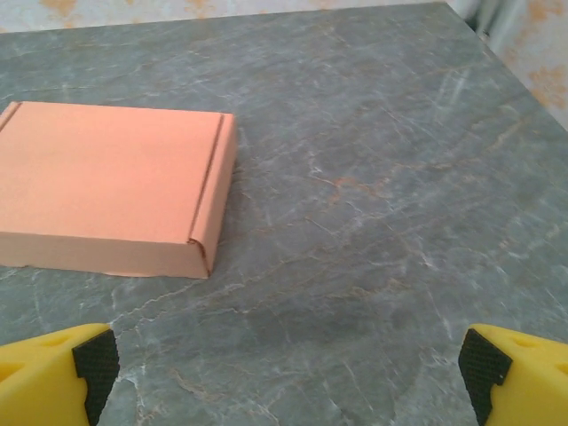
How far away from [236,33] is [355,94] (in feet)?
0.515

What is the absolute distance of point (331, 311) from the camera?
0.201 metres

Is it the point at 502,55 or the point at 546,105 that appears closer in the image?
the point at 546,105

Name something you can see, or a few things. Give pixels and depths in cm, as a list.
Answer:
- orange box [111, 196]: 19.4 cm

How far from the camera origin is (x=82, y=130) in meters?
0.223

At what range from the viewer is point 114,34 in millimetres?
371

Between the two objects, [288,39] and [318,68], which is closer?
[318,68]

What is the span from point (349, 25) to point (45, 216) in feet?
1.165

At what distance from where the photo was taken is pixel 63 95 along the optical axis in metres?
0.309

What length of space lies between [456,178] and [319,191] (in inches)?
4.14

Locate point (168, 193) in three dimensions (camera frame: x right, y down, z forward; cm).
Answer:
(-6.7, -0.9, 19.5)

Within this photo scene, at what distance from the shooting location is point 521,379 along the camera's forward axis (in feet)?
0.232

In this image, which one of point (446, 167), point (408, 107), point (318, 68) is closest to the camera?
point (446, 167)

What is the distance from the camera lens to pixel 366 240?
0.229 m

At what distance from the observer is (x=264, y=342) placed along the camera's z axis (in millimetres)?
191

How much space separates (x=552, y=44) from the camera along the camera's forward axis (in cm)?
35.8

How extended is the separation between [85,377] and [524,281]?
236mm

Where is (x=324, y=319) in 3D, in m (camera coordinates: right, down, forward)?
(0.021, 0.062, 0.198)
